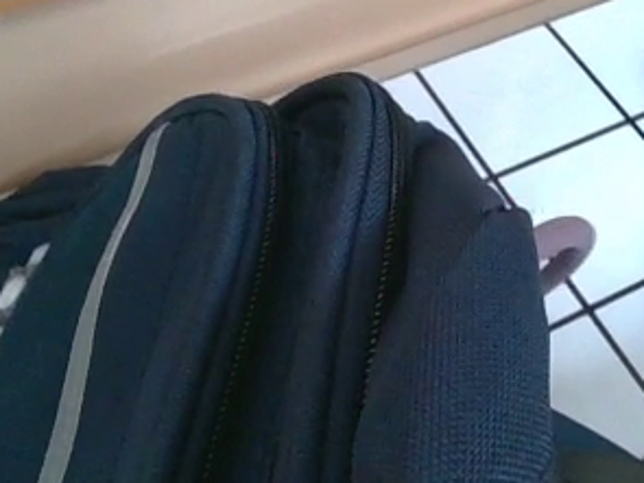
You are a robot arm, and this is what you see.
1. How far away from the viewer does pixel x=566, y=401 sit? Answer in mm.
422 mm.
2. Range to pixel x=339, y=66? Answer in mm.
582 mm.
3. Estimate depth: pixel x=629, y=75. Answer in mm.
544 mm.
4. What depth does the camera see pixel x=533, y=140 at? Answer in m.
0.518 m.
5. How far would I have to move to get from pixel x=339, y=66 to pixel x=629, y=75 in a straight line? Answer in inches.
7.5 in.
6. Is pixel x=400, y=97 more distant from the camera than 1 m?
No.
